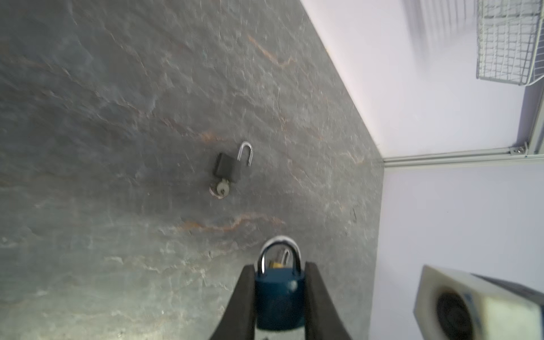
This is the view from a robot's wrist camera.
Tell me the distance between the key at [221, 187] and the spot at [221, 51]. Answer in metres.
0.171 m.
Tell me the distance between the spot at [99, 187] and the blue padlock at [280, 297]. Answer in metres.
0.179 m.
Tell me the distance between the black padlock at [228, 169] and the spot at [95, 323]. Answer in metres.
0.171 m.
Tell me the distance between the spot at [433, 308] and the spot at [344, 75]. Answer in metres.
0.556 m.
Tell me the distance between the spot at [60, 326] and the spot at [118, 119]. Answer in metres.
0.158 m.
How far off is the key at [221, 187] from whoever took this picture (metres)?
0.240 m.
